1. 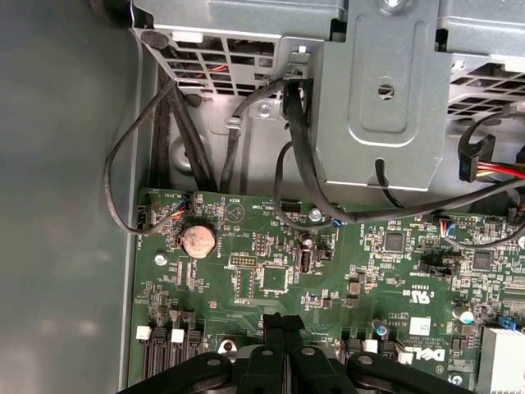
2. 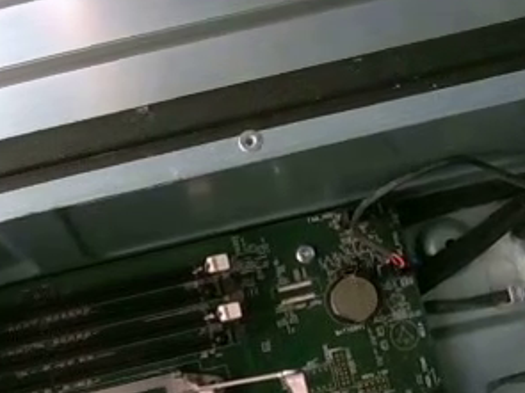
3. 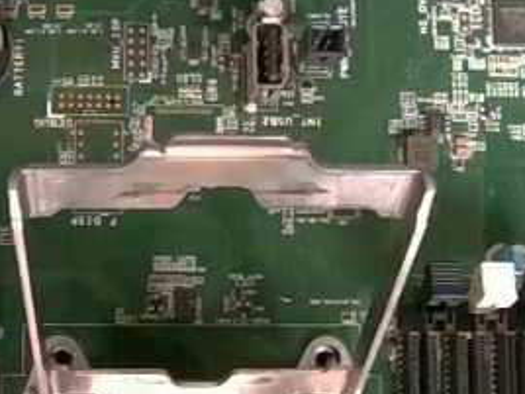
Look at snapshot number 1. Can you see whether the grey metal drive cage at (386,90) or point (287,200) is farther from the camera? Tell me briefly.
Point (287,200), it's more distant.
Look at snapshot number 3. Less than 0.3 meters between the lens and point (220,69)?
Yes.
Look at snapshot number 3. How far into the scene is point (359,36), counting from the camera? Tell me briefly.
Somewhere near 0.181 meters.
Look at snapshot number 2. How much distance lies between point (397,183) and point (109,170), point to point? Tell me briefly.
It's about 0.157 meters.
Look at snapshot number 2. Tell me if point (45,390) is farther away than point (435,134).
Yes.
